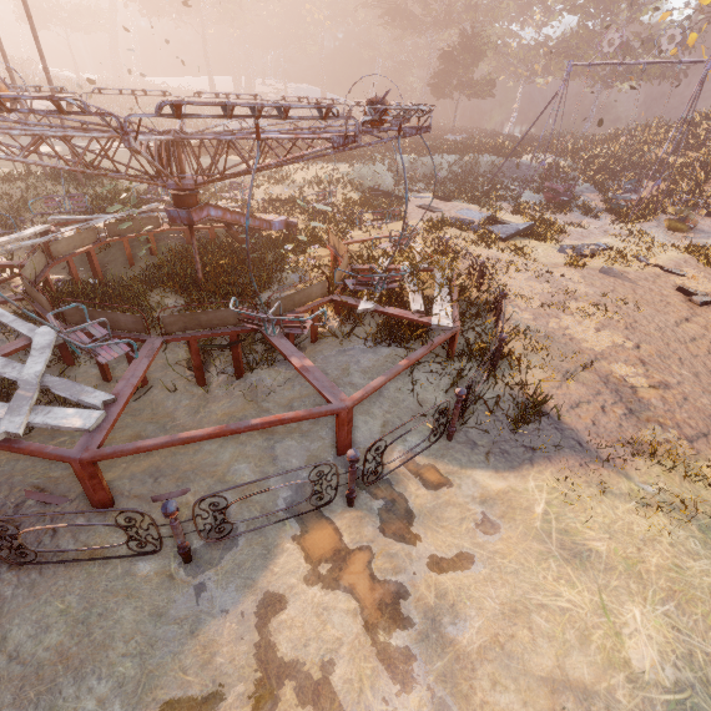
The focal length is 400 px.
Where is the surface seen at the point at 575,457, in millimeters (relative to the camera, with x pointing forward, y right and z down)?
(5701, 3141, 1461)

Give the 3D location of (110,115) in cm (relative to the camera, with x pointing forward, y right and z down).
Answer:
(369, -224, -219)

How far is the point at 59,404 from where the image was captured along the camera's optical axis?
6.61 metres

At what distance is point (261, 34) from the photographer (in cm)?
7505

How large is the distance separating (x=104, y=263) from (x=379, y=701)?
43.3 ft

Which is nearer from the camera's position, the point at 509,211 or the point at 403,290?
the point at 403,290

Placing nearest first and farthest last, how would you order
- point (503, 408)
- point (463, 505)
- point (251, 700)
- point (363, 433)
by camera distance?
point (251, 700), point (463, 505), point (363, 433), point (503, 408)

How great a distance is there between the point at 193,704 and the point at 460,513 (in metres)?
3.39

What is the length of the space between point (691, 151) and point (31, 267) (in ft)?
124

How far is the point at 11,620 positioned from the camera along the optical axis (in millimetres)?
3786

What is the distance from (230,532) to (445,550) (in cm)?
251

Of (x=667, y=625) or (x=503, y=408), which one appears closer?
(x=667, y=625)

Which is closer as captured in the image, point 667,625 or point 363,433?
point 667,625

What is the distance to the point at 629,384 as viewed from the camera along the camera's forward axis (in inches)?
288

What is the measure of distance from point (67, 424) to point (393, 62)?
86.7 m

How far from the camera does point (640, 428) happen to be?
20.6 ft

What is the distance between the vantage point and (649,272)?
13326 millimetres

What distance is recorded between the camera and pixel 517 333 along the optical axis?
8.57 m

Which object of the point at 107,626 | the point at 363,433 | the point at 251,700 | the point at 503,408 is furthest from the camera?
the point at 503,408

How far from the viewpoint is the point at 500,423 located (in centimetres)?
642

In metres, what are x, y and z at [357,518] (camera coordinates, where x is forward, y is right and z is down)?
(4.94, 0.02, 2.05)

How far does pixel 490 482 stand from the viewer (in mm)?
5517

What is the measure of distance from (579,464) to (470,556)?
2.22m
